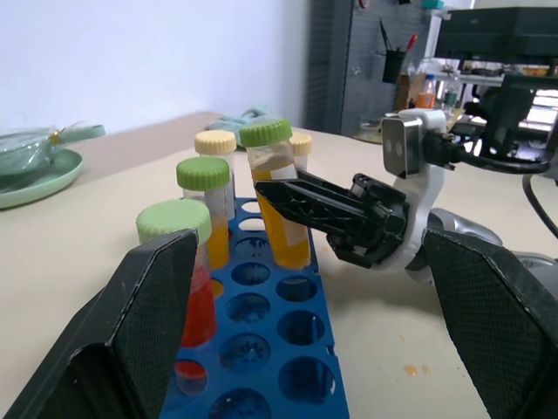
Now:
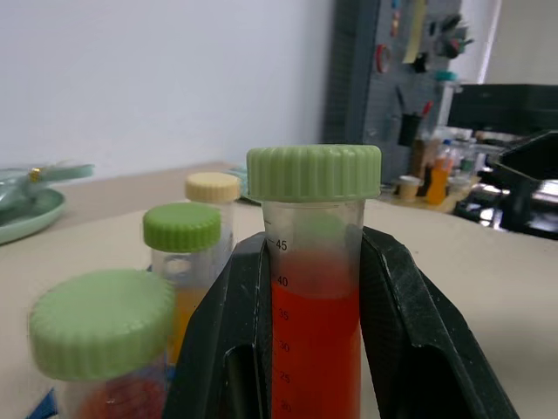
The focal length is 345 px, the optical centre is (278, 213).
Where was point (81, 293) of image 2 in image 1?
[160, 214]
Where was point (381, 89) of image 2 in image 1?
[364, 26]
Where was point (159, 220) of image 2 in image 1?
[188, 169]
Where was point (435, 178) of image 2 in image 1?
hidden
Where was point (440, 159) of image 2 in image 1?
[422, 95]
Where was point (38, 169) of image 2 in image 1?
[57, 132]
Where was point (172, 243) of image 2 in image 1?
[200, 184]
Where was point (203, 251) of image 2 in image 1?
[220, 189]
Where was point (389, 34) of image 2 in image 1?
out of view
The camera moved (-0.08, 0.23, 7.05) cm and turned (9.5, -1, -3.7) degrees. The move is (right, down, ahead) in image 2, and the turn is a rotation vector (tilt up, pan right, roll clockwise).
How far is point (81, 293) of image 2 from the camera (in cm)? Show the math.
In image 1: (160, 214)
Lens distortion: small
Corrected for the turn = (160, 214) rotated by (-9.5, 1, 3.7) degrees = (164, 264)
Parallax in x = 164 − 81 = 83 px
Pixels from centre = 164 − 278 = -114 px
Depth = (focal length × move right − pixels from centre × move ahead) ÷ parallax = (345 × (-0.08) − (-114) × 7.05) ÷ 83 = (-27.6 − (-803.7)) ÷ 83 = 776.1 ÷ 83 = 9.4 cm
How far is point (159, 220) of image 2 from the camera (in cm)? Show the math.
In image 1: (188, 169)
Lens distortion: small
Corrected for the turn = (188, 169) rotated by (-9.5, 1, 3.7) degrees = (196, 221)
Parallax in x = 196 − 159 = 37 px
Pixels from centre = 196 − 278 = -82 px
Depth = (focal length × move right − pixels from centre × move ahead) ÷ parallax = (345 × (-0.08) − (-82) × 7.05) ÷ 37 = (-27.6 − (-578.1)) ÷ 37 = 550.5 ÷ 37 = 14.9 cm
